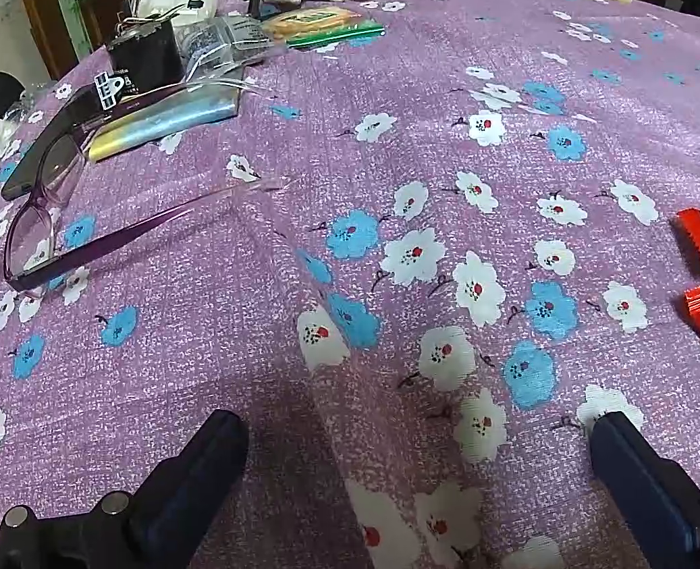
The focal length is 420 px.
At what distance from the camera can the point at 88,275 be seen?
16.9 cm

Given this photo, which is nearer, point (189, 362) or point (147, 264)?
point (189, 362)

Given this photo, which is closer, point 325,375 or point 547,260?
point 325,375

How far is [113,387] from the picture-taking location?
0.132 metres

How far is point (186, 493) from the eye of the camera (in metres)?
0.074

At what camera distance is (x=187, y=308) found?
14.9 centimetres

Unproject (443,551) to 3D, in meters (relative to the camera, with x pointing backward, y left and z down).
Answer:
(-0.087, -0.021, 0.067)

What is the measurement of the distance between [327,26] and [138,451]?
318mm

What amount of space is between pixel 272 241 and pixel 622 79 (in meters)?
0.282

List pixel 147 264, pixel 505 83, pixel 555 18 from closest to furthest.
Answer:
pixel 147 264 → pixel 505 83 → pixel 555 18

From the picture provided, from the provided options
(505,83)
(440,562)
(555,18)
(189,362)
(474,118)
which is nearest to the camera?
(440,562)

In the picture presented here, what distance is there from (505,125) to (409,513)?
0.175 meters

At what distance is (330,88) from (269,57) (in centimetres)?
8.5

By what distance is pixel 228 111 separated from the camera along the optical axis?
230mm

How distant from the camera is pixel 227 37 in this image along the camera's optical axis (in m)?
0.259

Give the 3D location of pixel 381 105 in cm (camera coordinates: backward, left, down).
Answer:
(-21.6, -1.5, -10.0)

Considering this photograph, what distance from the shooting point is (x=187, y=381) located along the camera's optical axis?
0.131 metres

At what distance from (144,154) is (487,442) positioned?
0.241 metres

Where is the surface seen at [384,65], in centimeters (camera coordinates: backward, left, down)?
(-25.3, -1.8, -14.8)

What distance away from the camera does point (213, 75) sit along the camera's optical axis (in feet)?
0.853

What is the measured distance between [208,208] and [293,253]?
5.8cm

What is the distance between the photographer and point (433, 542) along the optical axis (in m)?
0.089
